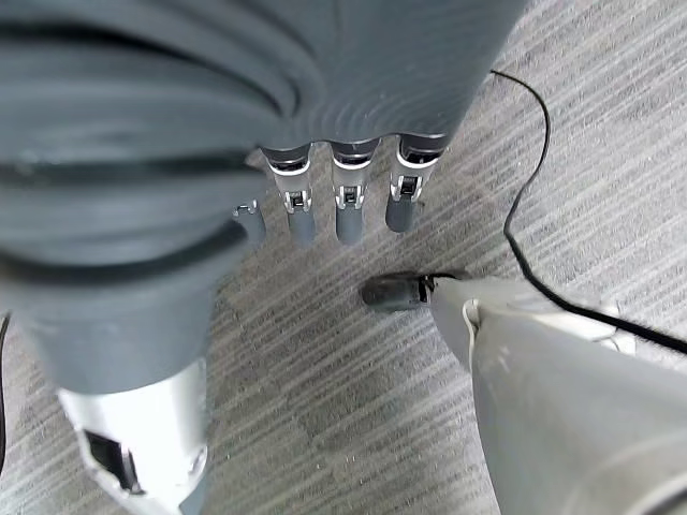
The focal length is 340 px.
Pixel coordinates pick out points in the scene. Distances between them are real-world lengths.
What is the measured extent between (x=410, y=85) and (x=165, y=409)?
0.094 m

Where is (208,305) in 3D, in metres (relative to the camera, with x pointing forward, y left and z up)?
(0.074, 0.026, -0.007)

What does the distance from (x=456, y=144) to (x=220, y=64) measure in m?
0.601

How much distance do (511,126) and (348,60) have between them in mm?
602

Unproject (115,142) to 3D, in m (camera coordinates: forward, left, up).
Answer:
(0.043, 0.027, 0.017)

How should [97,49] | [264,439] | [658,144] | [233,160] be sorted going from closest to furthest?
[97,49] < [233,160] < [658,144] < [264,439]

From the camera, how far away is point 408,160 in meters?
0.175

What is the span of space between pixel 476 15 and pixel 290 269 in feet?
1.927

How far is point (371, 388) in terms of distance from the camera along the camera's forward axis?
62.7 cm

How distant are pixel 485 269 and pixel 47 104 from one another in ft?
2.023

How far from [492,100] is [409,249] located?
276 mm

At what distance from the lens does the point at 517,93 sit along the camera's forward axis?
551 mm

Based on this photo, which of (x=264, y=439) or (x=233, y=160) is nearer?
(x=233, y=160)

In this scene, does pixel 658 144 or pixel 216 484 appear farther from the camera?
pixel 216 484

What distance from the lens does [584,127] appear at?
53.5 cm

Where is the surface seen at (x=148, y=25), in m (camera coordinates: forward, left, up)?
(0.041, 0.022, 0.031)

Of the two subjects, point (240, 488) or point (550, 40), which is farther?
point (240, 488)

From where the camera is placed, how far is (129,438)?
0.063 m

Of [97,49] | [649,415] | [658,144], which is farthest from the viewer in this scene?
[658,144]

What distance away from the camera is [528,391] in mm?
186

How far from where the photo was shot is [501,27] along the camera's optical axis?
7.7 cm

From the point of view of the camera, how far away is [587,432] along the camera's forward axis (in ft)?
0.466

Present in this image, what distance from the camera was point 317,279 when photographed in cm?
63.6
